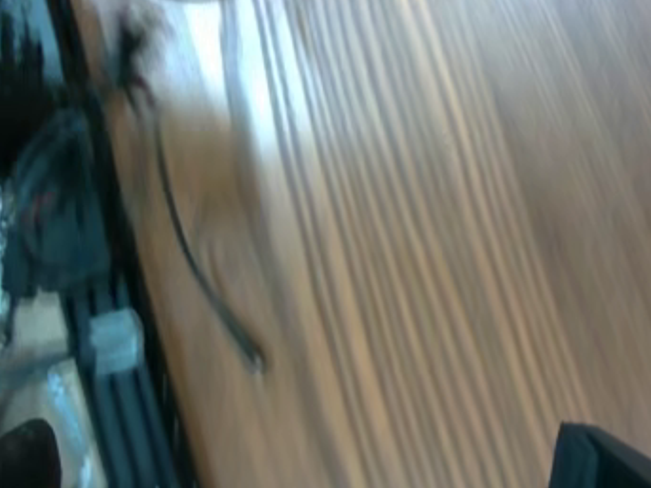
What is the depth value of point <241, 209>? I'd say 0.353 m.
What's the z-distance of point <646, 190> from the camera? The camera is 0.265 m from point <646, 190>.
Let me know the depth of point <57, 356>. It's about 0.384 m away.
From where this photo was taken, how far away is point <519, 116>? It's 0.286 m away.
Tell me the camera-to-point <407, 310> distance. Looks like 0.312 m.
